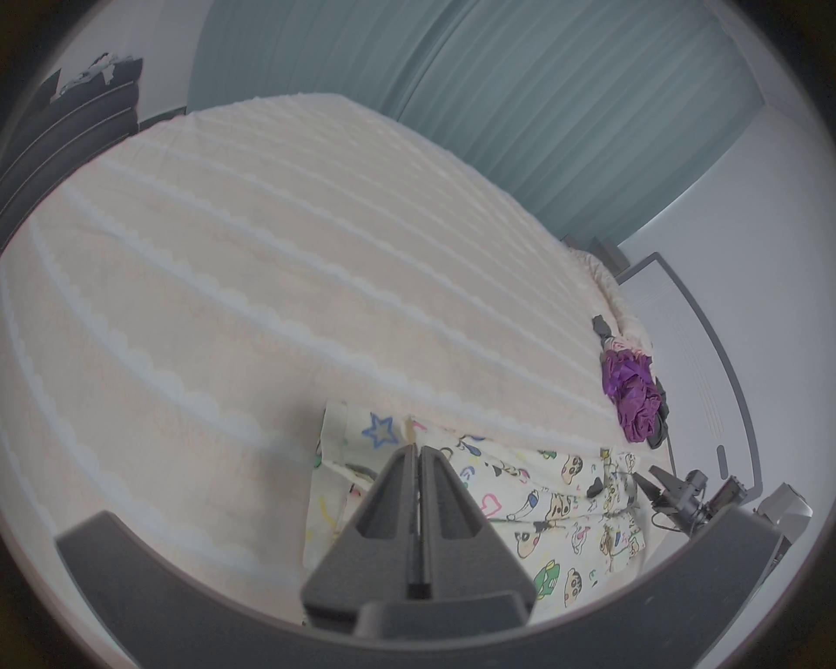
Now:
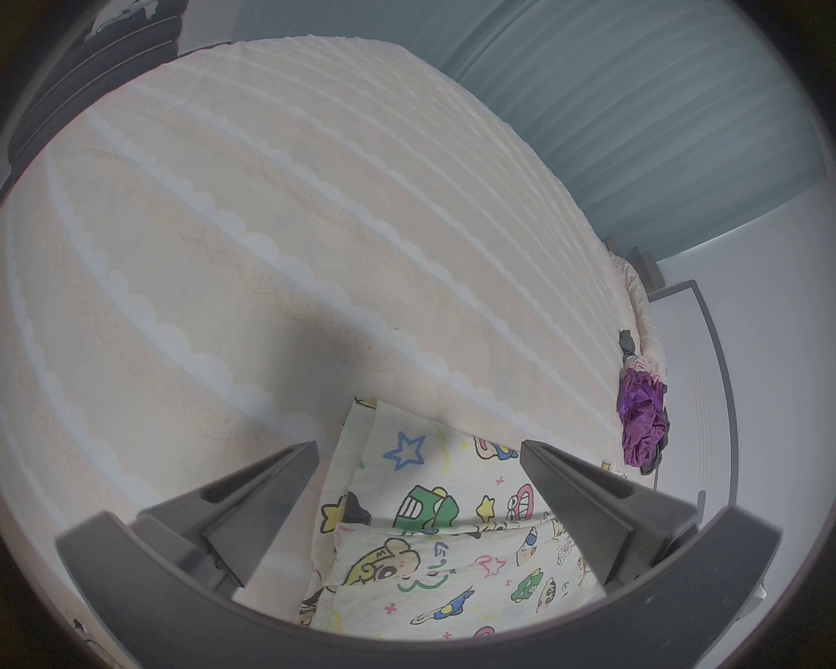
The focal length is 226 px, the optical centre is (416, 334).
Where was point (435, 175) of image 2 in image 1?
[378, 215]
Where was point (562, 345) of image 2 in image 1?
[526, 341]
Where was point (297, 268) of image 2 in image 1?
[264, 313]
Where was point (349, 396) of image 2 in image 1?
[319, 410]
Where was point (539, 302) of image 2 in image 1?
[494, 308]
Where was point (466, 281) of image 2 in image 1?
[415, 301]
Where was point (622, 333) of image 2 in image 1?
[595, 320]
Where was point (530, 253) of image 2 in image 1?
[480, 266]
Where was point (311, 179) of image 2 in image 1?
[268, 238]
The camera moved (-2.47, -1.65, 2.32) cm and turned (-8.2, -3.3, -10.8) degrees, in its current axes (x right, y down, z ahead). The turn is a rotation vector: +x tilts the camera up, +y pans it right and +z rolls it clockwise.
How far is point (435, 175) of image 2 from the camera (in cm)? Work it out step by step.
Match in image 1: (378, 215)
Lens distortion: too large to triangulate
Depth ~ 23.8 cm
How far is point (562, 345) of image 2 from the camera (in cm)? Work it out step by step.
Match in image 1: (526, 341)
Lens distortion: too large to triangulate
Depth ~ 28.5 cm
